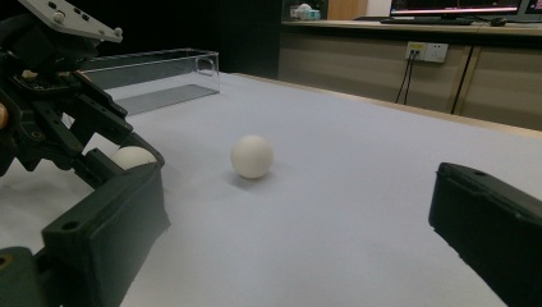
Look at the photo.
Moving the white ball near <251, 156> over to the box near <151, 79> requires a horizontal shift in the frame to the left.
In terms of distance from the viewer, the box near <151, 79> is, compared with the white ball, farther.
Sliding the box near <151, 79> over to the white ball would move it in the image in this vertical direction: down.
